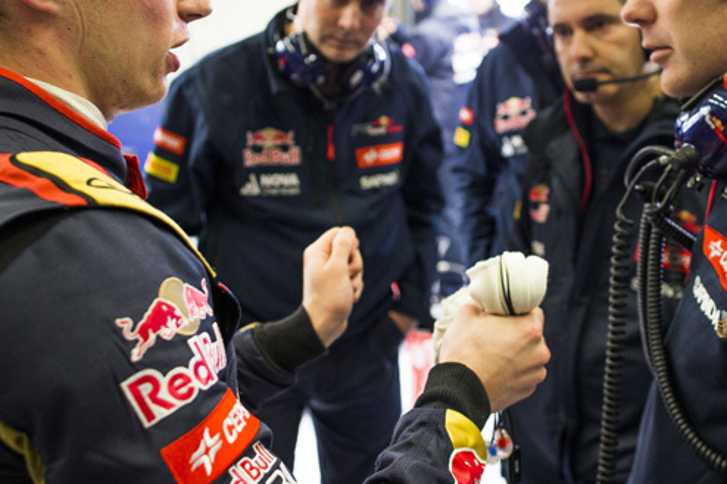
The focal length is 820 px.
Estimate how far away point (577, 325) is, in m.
1.155
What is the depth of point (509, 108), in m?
1.615
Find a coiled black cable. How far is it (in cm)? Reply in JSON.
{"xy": [665, 371], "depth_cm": 86.9}
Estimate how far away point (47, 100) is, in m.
0.638
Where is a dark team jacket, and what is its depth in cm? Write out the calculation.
Pixel: (584, 286)
Endpoints: (579, 480), (590, 109)
Size in pixels = sqrt((590 - 579)**2 + (480 - 109)**2) = 371 px
True size ~ 53.4 cm
Depth = focal length * true size / size in pixels = 820 * 53.4 / 371 = 118.0 cm
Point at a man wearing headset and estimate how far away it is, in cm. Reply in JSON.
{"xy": [314, 177], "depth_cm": 142.8}
